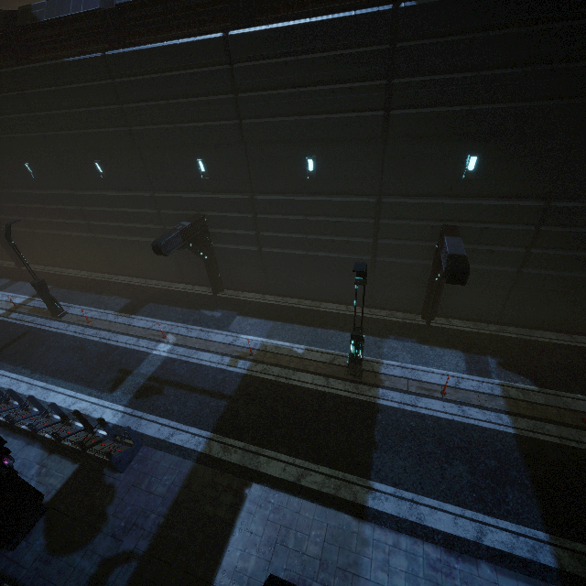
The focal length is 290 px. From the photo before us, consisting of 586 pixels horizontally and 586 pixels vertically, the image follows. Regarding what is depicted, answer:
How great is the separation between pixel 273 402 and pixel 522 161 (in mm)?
12703

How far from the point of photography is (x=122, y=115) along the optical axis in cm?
1393

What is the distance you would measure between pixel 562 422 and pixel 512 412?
1.48m

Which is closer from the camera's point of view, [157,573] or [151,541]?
[157,573]

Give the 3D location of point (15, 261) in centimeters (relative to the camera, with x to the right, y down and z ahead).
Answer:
(-2177, -247, 2295)

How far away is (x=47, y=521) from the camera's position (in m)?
8.84

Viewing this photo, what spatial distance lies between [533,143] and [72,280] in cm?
2673

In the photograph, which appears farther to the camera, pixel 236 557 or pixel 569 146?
pixel 569 146

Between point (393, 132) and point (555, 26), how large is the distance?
15.7 ft

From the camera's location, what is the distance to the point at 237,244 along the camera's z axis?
634 inches

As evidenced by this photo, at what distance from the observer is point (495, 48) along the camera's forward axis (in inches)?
350

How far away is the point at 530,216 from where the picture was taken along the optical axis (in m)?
11.1

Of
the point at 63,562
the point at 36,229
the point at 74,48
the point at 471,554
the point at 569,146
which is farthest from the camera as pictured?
the point at 36,229

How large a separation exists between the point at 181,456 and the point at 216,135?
13.0m

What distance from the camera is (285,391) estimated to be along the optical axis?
39.2 feet

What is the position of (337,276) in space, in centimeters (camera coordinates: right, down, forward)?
(235, -90, 1552)

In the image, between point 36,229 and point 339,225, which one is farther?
point 36,229

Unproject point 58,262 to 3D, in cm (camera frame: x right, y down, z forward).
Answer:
(-1824, -238, 2275)

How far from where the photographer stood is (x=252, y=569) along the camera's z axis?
24.9 feet

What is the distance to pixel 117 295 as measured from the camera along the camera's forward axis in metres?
18.9

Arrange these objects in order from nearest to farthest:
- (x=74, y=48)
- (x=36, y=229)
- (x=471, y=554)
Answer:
1. (x=471, y=554)
2. (x=74, y=48)
3. (x=36, y=229)

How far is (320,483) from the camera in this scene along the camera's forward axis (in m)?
9.09

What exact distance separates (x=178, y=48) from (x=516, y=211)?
1459cm
